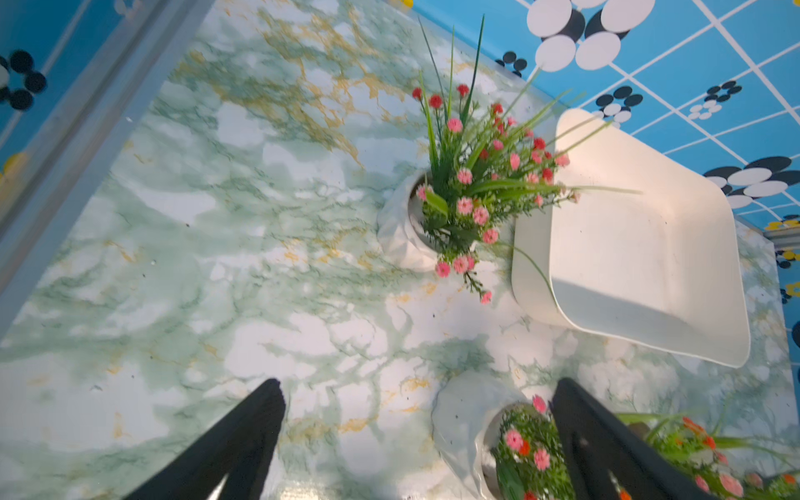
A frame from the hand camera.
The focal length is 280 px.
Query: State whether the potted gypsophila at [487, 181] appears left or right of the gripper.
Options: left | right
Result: right
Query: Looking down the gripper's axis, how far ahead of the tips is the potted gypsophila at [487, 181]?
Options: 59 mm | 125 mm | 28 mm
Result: 125 mm
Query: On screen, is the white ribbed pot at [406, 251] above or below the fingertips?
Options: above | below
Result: above
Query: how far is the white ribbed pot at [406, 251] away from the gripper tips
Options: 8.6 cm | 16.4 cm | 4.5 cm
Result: 16.4 cm
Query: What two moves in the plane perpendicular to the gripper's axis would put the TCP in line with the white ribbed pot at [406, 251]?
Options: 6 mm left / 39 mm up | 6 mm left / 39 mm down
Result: 6 mm left / 39 mm down
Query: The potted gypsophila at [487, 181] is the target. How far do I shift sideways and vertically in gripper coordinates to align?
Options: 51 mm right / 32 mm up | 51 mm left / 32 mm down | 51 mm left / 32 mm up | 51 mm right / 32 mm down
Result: 51 mm right / 32 mm up
